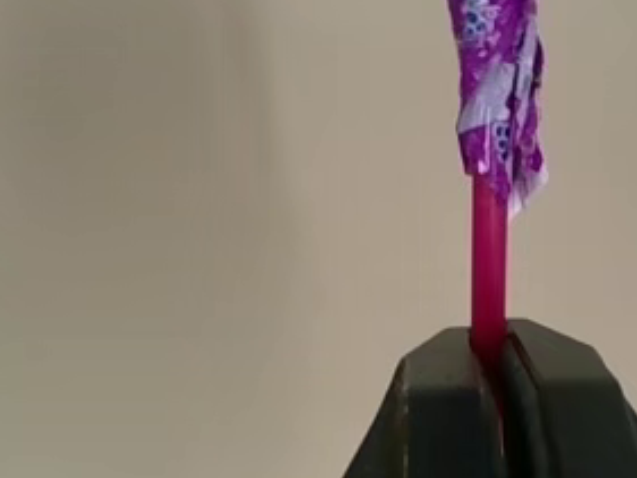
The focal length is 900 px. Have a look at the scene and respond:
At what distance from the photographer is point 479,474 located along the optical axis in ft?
0.216

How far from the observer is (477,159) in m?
0.095

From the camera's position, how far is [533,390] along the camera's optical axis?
7.5 cm

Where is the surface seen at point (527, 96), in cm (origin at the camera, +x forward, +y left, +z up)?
(9.8, -2.3, 1.6)

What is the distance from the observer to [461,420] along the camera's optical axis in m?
0.072

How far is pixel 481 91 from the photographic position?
9.7cm

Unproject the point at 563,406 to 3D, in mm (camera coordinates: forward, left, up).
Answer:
(72, -20, -14)

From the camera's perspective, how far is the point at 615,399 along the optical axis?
73 mm

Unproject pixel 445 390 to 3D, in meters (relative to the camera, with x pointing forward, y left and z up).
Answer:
(0.075, -0.011, -0.013)

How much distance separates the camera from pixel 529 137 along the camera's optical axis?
9.7 centimetres

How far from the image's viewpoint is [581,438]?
2.69 inches

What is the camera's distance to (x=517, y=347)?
0.085 meters
